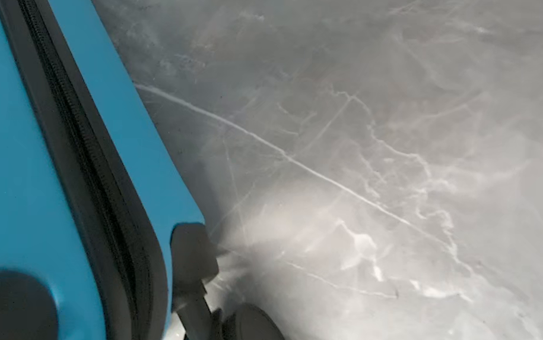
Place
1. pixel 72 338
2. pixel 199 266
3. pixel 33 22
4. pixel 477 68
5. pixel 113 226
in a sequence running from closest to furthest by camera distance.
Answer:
pixel 72 338
pixel 113 226
pixel 33 22
pixel 199 266
pixel 477 68

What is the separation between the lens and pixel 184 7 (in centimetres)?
28.8

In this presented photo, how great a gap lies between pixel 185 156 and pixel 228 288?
0.09 meters

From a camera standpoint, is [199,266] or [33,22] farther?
[199,266]

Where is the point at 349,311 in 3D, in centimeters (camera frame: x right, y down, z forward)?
(4.2, 7.7, 24.7)

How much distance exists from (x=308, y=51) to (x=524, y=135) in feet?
0.39

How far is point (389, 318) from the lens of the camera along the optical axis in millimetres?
241

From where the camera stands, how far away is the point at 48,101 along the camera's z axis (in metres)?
0.16

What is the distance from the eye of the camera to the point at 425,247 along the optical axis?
0.24m

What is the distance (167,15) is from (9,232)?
21.8 centimetres

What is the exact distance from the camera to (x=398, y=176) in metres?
0.24

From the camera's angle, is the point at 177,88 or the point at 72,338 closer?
the point at 72,338

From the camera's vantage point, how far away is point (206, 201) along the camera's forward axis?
0.28m

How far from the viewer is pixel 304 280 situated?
0.834 ft

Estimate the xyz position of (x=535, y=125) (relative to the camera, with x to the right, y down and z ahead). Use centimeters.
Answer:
(12.4, -2.0, 22.9)

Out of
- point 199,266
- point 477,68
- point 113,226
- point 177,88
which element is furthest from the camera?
point 177,88

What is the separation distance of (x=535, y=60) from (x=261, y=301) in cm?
18.7

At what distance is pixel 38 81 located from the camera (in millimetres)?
159

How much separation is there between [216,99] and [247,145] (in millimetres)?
38

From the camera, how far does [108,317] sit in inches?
5.27

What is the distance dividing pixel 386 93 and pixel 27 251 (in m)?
0.20

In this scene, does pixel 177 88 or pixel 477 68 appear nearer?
pixel 477 68

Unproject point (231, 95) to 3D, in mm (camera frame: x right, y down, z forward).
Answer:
(-28, -47, 274)
